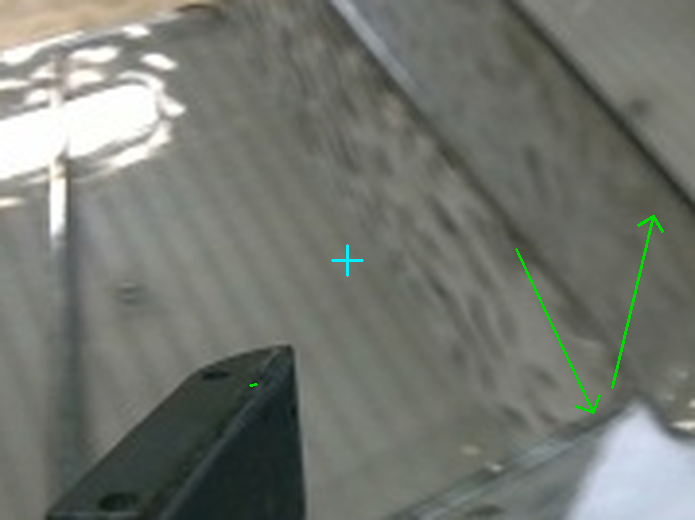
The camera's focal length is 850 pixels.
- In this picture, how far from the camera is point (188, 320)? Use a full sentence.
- The camera sees point (188, 320) at a depth of 0.266 metres.
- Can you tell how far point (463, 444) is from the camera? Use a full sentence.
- Point (463, 444) sits 0.234 metres from the camera.
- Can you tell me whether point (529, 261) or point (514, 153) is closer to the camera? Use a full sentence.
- Between point (529, 261) and point (514, 153), the one that comes first in depth is point (529, 261).
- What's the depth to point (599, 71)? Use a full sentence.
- Point (599, 71) appears at a camera distance of 0.337 metres.
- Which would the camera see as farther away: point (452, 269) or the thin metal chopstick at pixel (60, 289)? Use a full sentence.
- Of the pair point (452, 269) and the thin metal chopstick at pixel (60, 289), the one farther out is the thin metal chopstick at pixel (60, 289).
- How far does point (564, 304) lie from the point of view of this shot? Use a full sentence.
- From the viewpoint of this photo, point (564, 304) is 0.176 metres away.
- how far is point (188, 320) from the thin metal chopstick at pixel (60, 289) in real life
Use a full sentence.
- Measured in 3D, the distance from the thin metal chopstick at pixel (60, 289) to point (188, 320) is 0.040 metres.
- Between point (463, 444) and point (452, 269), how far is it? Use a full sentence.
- The distance from point (452, 269) to point (463, 444) is 0.050 metres.
